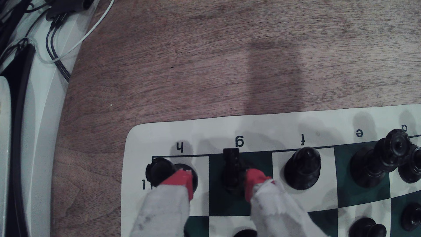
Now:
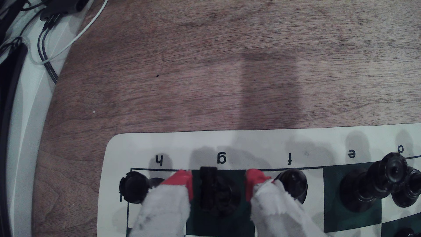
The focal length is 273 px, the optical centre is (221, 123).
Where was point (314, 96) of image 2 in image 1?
[321, 80]
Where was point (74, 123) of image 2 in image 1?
[91, 117]
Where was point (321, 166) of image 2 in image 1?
[332, 145]
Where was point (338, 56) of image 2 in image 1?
[342, 42]
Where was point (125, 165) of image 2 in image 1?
[147, 154]
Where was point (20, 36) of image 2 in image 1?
[25, 37]
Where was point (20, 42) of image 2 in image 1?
[27, 42]
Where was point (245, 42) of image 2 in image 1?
[253, 32]
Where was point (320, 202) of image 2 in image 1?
[332, 179]
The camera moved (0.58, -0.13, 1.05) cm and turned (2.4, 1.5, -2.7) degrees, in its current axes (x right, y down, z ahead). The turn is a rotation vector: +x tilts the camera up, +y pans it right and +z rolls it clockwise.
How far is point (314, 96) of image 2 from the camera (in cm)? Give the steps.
In image 1: (321, 80)
Lens distortion: too large to triangulate
Estimated depth ≈ 15.9 cm
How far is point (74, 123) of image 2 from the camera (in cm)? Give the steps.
In image 1: (91, 117)
Lens distortion: too large to triangulate
Estimated depth ≈ 18.4 cm
